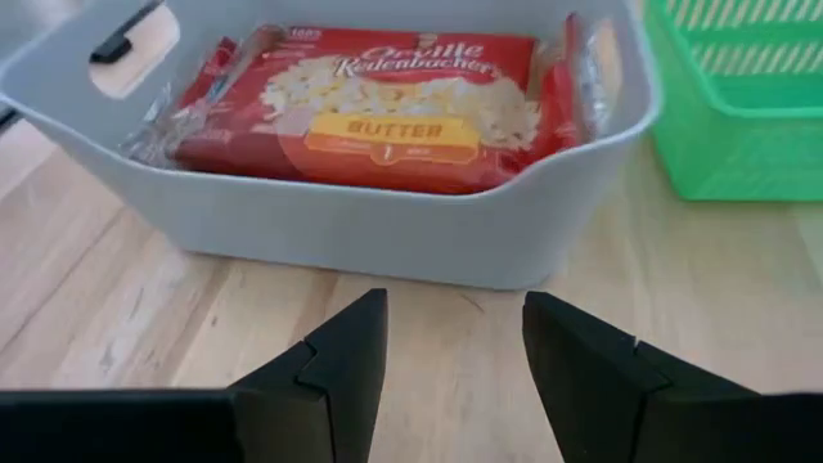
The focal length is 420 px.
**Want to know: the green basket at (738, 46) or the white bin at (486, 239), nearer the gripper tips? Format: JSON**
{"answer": "white bin"}

